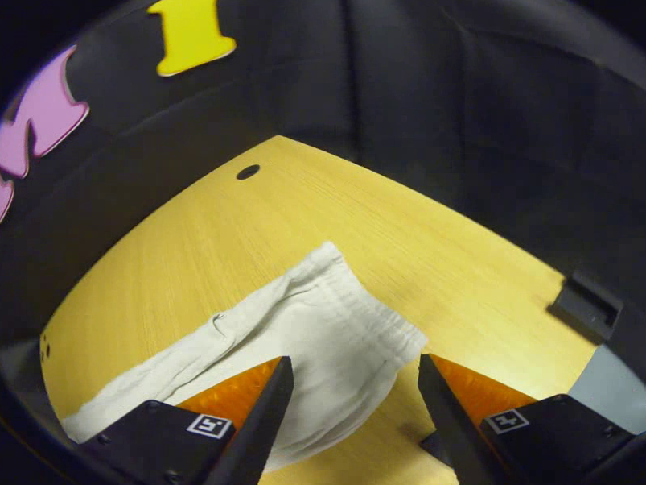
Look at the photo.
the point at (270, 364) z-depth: 0.123 m
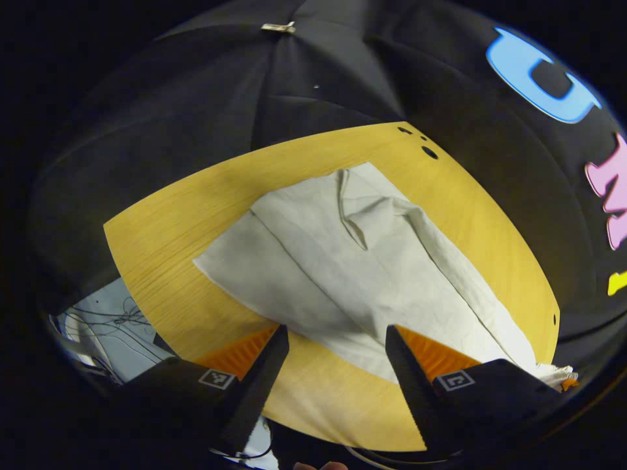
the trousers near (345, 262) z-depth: 0.185 m
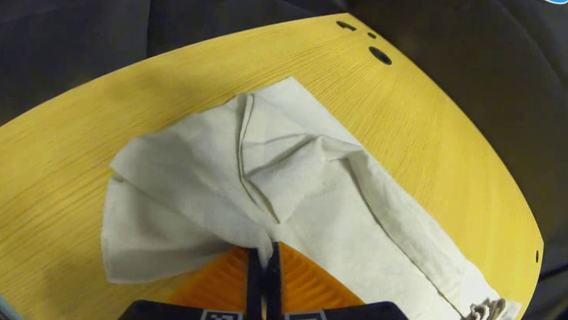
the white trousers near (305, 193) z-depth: 0.174 m
